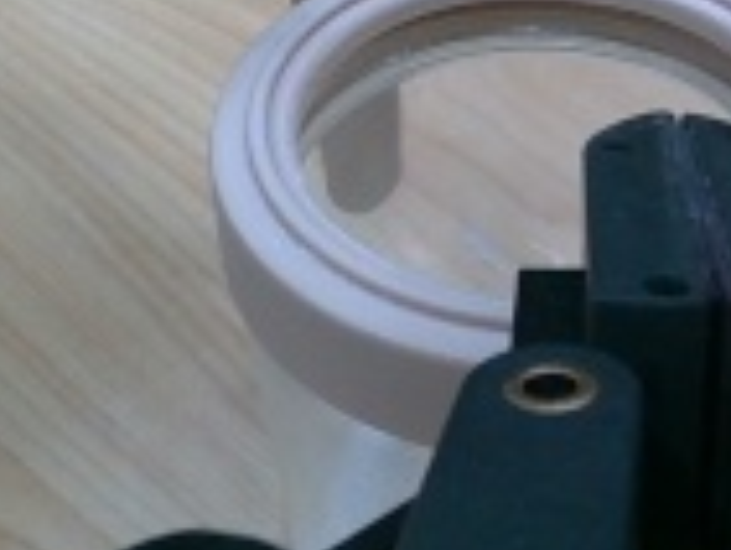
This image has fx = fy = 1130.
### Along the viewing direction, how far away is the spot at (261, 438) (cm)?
21.8 cm

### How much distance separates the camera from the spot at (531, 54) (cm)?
16.4 cm

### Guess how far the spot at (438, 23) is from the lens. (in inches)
6.2 in

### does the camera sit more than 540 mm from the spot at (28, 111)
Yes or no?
No

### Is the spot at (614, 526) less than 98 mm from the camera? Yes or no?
Yes

